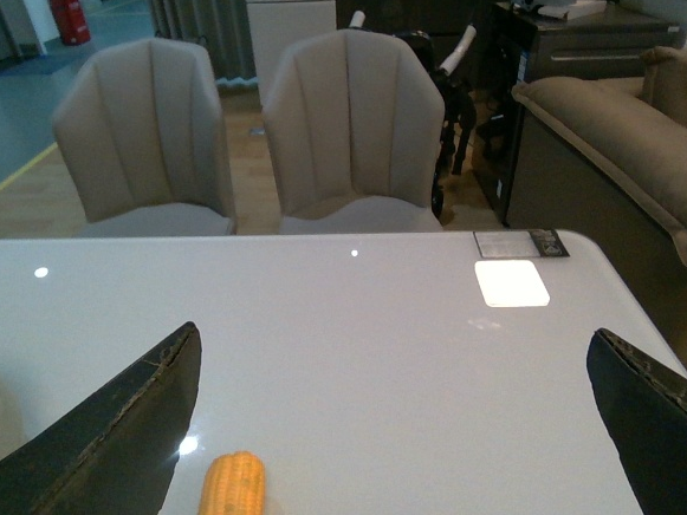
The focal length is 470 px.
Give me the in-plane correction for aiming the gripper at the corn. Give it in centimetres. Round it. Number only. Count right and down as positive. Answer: [-11, 29]
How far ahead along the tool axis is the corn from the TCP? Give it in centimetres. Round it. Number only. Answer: 15
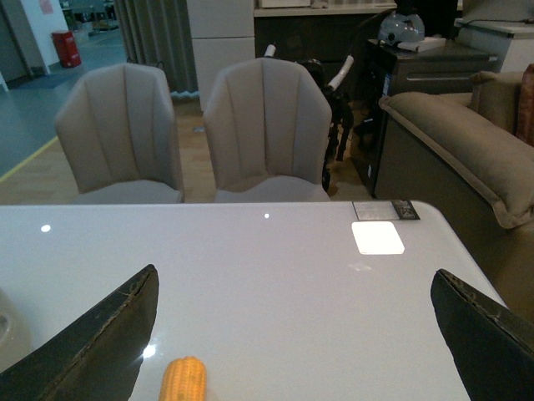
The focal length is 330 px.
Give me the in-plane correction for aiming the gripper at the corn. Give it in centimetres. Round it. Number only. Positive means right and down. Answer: [-10, 29]
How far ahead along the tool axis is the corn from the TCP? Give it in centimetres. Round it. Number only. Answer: 15
